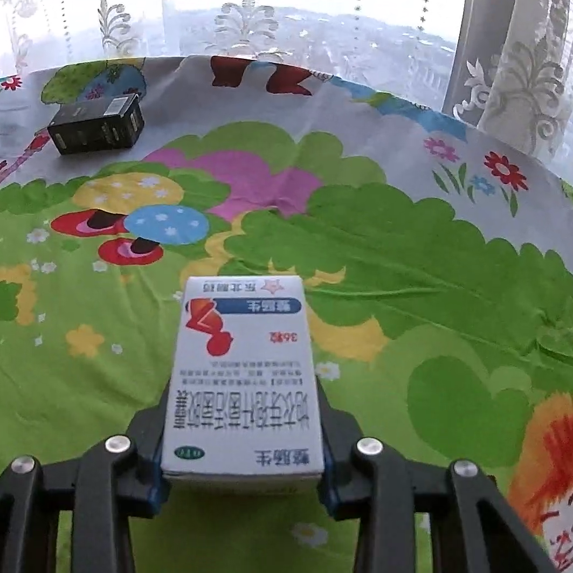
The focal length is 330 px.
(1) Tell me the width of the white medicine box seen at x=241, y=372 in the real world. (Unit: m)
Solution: 0.042 meters
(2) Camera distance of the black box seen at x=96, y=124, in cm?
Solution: 24.0 centimeters
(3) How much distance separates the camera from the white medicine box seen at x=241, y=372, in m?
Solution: 0.094 meters
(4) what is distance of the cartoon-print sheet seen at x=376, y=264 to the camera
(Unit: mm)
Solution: 170 millimeters
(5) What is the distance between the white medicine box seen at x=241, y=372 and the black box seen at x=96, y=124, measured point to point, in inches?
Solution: 10.3 inches
